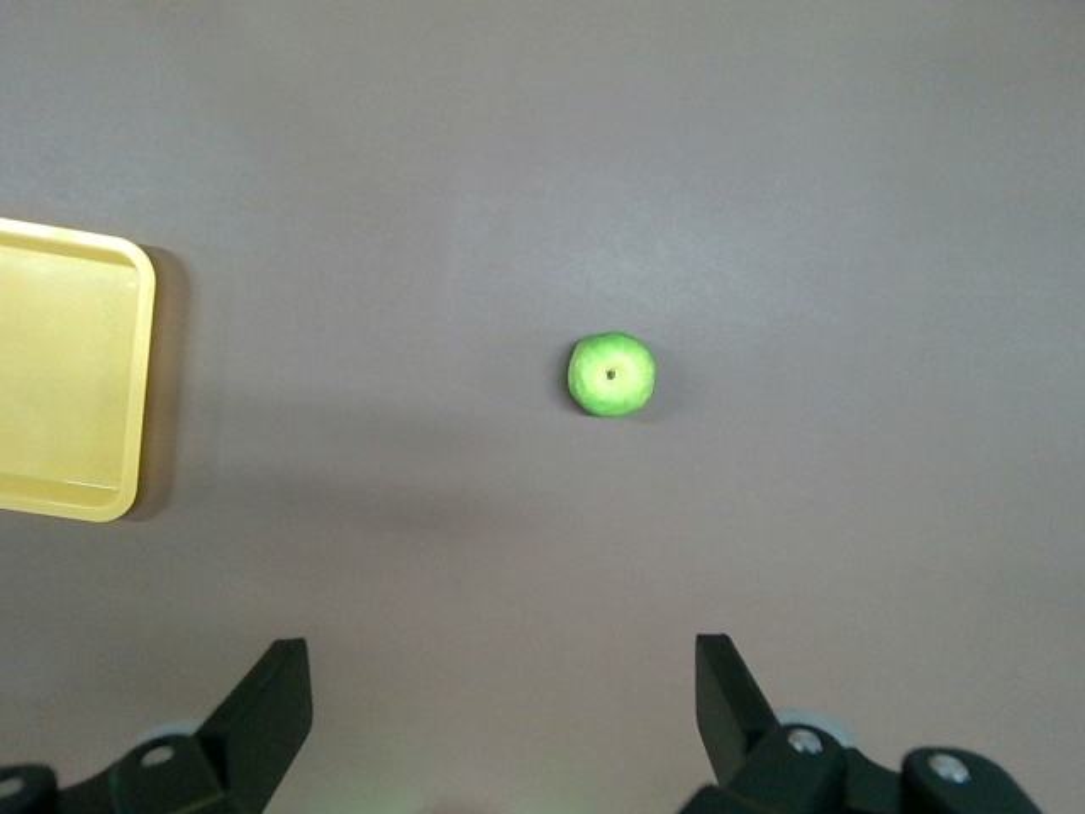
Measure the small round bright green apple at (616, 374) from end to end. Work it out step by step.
Real size ≈ 7.5 cm
Edge pixels: (568, 374), (655, 374)
Size in the image = 655 − 568 = 87 px
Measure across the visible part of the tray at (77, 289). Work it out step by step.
Real size ≈ 26.2 cm
Edge pixels: (77, 231), (77, 518)
Size in the image = 518 − 231 = 287 px
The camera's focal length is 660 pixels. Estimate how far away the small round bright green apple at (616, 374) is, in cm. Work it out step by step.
Depth = focal length × real size / size in the image = 660 × 7.5 / 87 = 56.9 cm
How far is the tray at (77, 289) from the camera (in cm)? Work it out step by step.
Depth = focal length × real size / size in the image = 660 × 26.2 / 287 = 60.3 cm
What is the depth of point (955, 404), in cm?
63.8
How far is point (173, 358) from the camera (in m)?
0.620
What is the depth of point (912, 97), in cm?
60.1
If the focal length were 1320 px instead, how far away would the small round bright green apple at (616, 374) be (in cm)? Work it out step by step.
Depth = focal length × real size / size in the image = 1320 × 7.5 / 87 = 113.8 cm
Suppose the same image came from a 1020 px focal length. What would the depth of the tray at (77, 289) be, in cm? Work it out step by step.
Depth = focal length × real size / size in the image = 1020 × 26.2 / 287 = 93.1 cm
